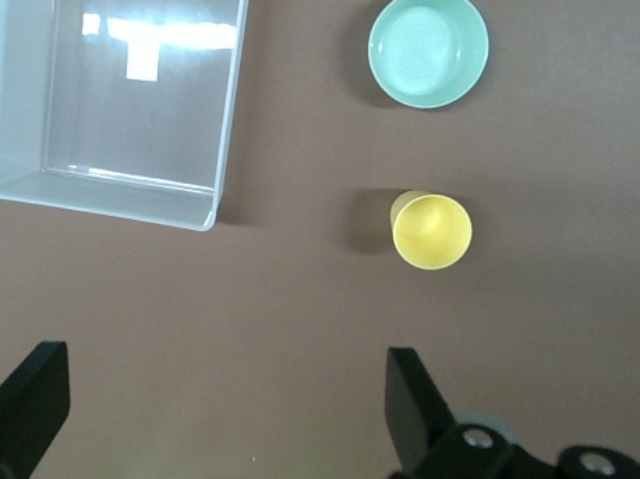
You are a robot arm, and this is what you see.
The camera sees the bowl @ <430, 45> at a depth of 0.58 meters.
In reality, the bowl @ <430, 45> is 0.12 meters wide.
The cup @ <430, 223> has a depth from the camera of 0.60 meters.
